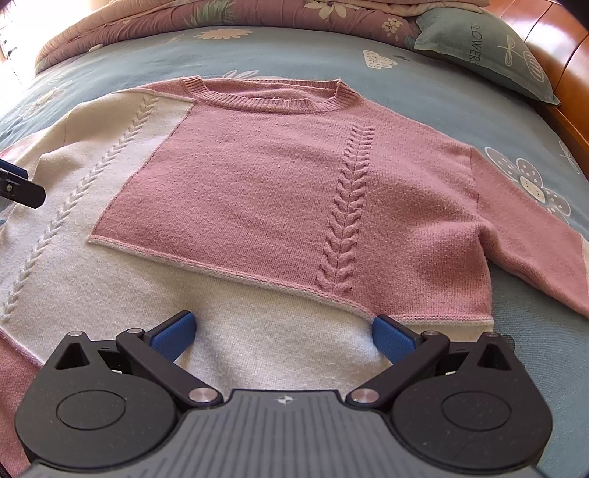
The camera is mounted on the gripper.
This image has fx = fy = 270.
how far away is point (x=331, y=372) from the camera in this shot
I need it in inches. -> 5.1 inches
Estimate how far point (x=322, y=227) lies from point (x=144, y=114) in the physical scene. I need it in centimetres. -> 25.0 centimetres
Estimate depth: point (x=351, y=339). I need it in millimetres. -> 138 millimetres
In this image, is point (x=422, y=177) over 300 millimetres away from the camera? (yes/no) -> No
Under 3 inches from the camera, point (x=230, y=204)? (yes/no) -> No
